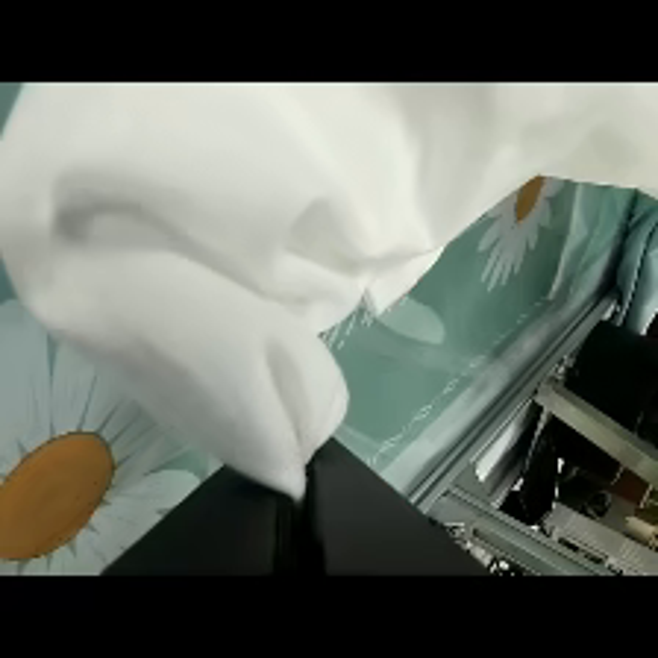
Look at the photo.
Operator: So how far away from us is point (489,280) in this picture?
[A] 64.4 centimetres [B] 24.8 centimetres [C] 103.8 centimetres [D] 39.9 centimetres
Robot: D
Operator: Need to know the nearer one: point (562,424) or point (101,474).
[A] point (101,474) [B] point (562,424)
Robot: A
Operator: Tell me how far it is between point (86,474) and point (562,424).
[A] 32.0 centimetres [B] 54.0 centimetres
Robot: B
